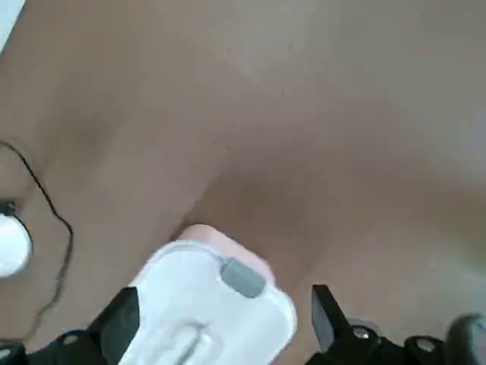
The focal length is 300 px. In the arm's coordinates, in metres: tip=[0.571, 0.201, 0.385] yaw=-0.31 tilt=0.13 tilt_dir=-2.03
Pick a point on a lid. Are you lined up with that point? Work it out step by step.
Lid: pixel (209, 311)
Spot straight below the gripper: (243, 162)
Error right in the image ≈ -0.045 m
Error up in the image ≈ -0.184 m
Image right, in the arm's axes = (cos(yaw), sin(yaw)) = (cos(-0.31), sin(-0.31)) = (0.952, -0.305)
Image up, in the arm's axes = (-sin(yaw), cos(yaw)) = (0.305, 0.952)
Move = error right × image right + error up × image up = -0.045 × (0.952, -0.305) + (-0.184) × (0.305, 0.952) = (-0.099, -0.161) m
Goal = tip + move = (0.571, 0.201) + (-0.099, -0.161) = (0.472, 0.040) m
Distance to move = √((-0.099)² + (-0.161)²) = 0.189 m
Lined up (within 0.02 m)? 0.189 ≥ 0.02, so no
